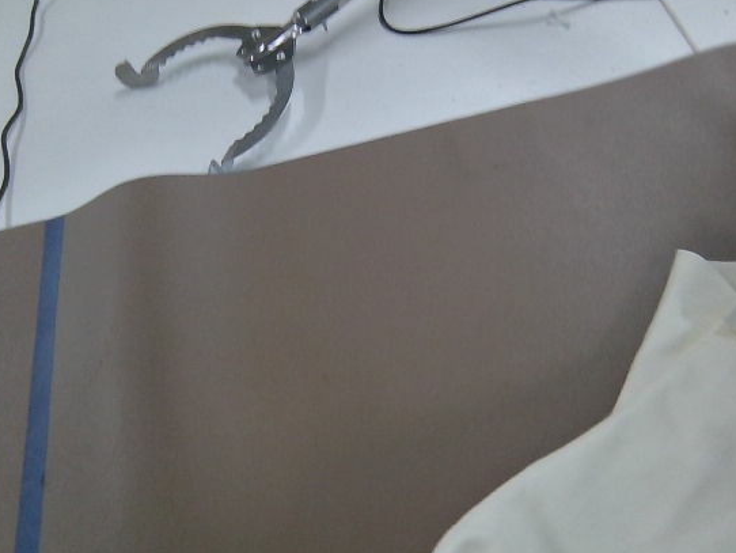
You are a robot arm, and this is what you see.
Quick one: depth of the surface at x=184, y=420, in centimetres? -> 25.1 centimetres
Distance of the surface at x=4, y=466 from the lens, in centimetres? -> 25.1 centimetres
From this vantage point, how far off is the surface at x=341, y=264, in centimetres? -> 27.9 centimetres
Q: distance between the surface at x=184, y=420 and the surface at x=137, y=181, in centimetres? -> 13.2 centimetres
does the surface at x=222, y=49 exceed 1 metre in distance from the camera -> nope
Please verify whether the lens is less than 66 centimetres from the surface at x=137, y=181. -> yep
